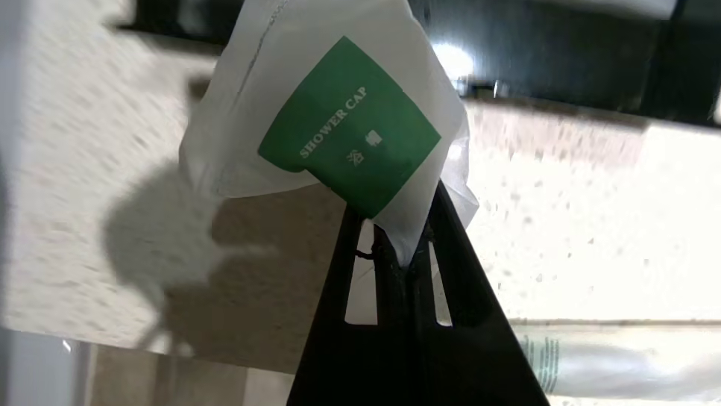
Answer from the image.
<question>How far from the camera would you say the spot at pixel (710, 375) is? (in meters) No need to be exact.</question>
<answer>about 0.21 m</answer>
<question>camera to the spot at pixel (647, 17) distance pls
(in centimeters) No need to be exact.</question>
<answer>about 19 cm</answer>
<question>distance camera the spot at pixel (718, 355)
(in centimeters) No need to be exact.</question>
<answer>about 21 cm</answer>
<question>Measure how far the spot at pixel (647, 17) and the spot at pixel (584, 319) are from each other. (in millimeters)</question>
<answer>about 127 mm</answer>
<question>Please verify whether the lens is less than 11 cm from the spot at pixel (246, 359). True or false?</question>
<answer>false</answer>
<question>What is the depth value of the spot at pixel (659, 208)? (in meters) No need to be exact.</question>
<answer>about 0.21 m</answer>
